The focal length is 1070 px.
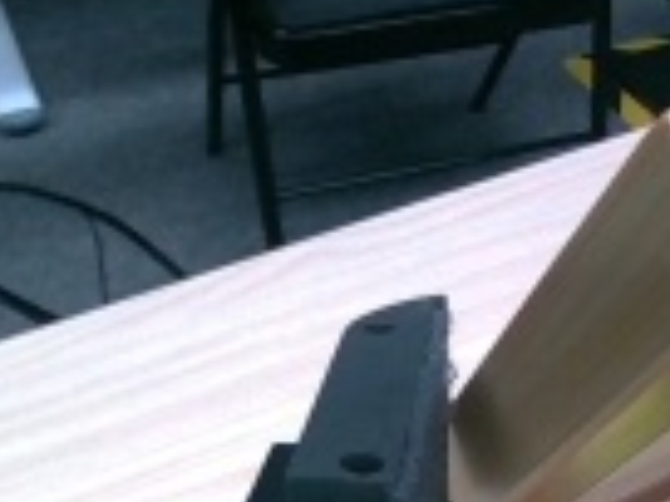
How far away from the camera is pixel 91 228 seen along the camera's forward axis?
155.6 centimetres

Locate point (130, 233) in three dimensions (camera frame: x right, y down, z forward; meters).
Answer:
(-0.270, -0.020, 1.542)

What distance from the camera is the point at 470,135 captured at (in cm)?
171.8

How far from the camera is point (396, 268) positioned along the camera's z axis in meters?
0.491

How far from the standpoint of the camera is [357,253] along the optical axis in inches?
19.72

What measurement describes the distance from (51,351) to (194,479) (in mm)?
94

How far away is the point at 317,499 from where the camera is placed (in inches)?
2.95

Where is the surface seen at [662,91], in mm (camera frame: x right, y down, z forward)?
(498, -244, 1586)

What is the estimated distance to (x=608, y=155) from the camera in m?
0.557

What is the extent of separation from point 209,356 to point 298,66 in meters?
0.757

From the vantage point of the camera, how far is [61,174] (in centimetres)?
165.8

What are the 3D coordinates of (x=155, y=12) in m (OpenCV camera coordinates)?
(-0.307, -0.422, 2.034)

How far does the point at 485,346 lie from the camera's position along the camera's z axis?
0.449 meters

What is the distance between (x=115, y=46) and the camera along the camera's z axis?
1942 millimetres
